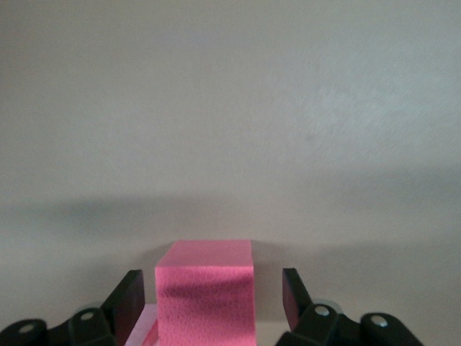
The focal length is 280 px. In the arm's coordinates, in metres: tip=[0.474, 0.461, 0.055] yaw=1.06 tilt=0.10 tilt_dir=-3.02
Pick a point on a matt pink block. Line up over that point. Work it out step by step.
Matt pink block: at (204, 277)
Going straight down, the gripper lands at: (213, 275)
Error right in the picture ≈ -0.005 m
Error up in the picture ≈ 0.002 m
Picture right, in the arm's axes = (cos(yaw), sin(yaw)) = (cos(1.06), sin(1.06)) = (0.489, 0.872)
Picture up, in the arm's axes = (-sin(yaw), cos(yaw)) = (-0.872, 0.489)
Move = error right × picture right + error up × picture up = -0.005 × (0.489, 0.872) + 0.002 × (-0.872, 0.489) = (-0.004, -0.003) m
New position = tip + move = (0.474, 0.461) + (-0.004, -0.003) = (0.470, 0.458) m
Length of the move = √((-0.004)² + (-0.003)²) = 0.005 m
Lined up to begin with (within 0.02 m)? 0.005 < 0.02, so yes
